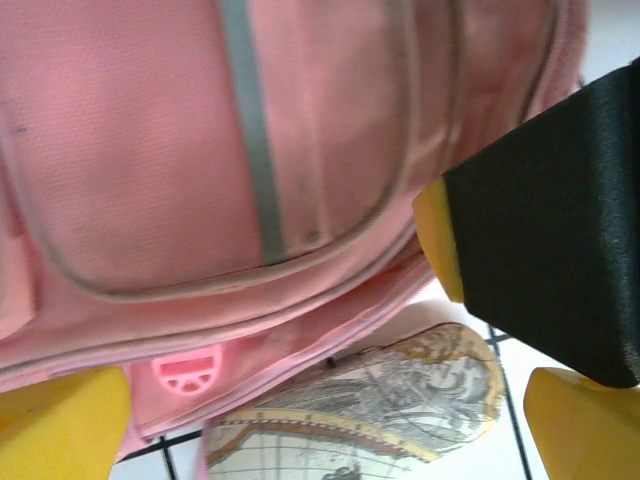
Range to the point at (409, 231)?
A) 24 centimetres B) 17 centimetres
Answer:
B
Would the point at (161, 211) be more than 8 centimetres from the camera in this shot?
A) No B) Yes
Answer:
B
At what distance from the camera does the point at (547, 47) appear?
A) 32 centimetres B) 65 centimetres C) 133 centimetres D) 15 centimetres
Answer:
D
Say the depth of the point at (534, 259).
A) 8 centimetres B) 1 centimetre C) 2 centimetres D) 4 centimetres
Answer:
A
